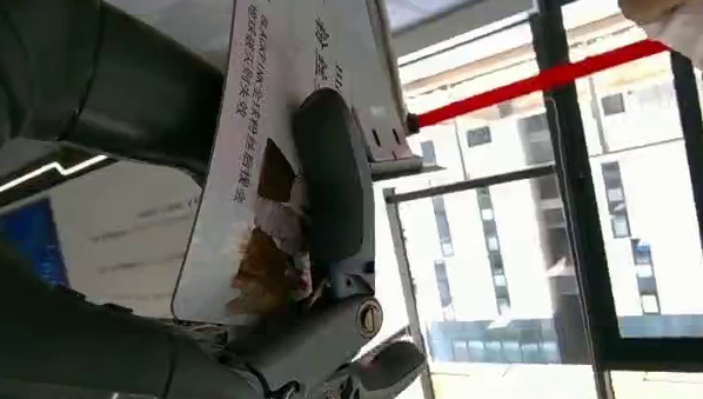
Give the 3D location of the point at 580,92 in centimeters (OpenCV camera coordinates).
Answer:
(137.3, -64.1, 314.0)

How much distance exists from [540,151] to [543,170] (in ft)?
0.401

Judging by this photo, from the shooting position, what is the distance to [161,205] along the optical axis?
393.3cm

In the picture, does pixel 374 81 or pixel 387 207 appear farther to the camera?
pixel 387 207

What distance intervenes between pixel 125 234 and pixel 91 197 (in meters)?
0.599

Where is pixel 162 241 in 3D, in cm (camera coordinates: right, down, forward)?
(-149.5, 33.7, 395.4)

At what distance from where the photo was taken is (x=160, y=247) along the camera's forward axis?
397.0cm

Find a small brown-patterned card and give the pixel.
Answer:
(265,258)

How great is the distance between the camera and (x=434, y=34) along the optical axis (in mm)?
3369

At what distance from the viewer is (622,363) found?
302.3 centimetres

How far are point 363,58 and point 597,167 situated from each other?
226.5 cm

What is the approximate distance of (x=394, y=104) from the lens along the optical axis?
1.508m

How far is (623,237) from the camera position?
3.066m

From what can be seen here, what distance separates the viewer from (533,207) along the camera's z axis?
3348mm

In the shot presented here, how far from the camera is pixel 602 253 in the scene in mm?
3077

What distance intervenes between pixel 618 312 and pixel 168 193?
3208mm
